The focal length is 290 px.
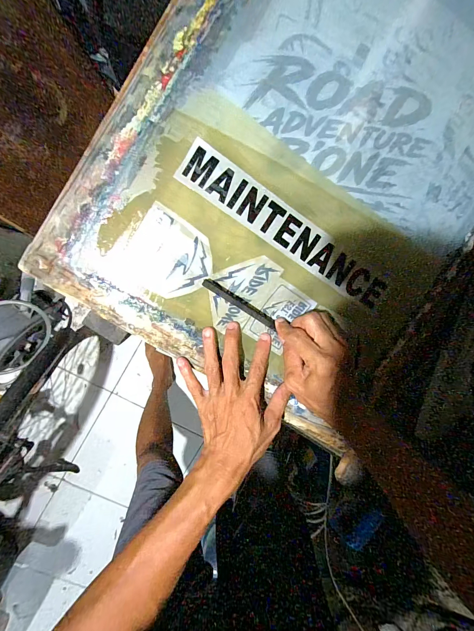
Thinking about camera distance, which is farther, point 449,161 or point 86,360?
point 86,360

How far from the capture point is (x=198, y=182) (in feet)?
1.062

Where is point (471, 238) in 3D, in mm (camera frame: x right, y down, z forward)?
(296, -97, 364)

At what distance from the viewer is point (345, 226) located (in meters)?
0.346

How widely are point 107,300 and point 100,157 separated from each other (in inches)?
6.08

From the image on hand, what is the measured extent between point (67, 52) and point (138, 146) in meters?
0.535

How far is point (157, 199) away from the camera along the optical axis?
323 millimetres

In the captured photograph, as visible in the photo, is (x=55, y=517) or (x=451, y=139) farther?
(x=55, y=517)

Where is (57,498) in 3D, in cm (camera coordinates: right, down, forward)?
(-71.6, 72.8, 114.7)

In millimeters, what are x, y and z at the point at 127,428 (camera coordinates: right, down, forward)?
(-431, 448, 1137)

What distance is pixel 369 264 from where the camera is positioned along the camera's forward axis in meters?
0.356

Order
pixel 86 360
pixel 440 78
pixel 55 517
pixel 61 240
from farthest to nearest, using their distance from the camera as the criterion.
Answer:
pixel 55 517, pixel 86 360, pixel 440 78, pixel 61 240

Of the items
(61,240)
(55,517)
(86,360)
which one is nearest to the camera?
(61,240)

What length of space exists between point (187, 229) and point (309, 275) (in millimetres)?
157

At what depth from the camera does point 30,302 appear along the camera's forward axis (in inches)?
32.90

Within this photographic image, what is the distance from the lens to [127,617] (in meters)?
0.257

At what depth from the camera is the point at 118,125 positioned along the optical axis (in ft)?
1.008

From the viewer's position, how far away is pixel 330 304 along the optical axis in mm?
362

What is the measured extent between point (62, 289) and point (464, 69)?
0.544m

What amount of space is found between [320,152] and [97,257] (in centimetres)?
29.3

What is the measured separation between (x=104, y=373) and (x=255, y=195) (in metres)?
0.980

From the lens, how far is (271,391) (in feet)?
1.199
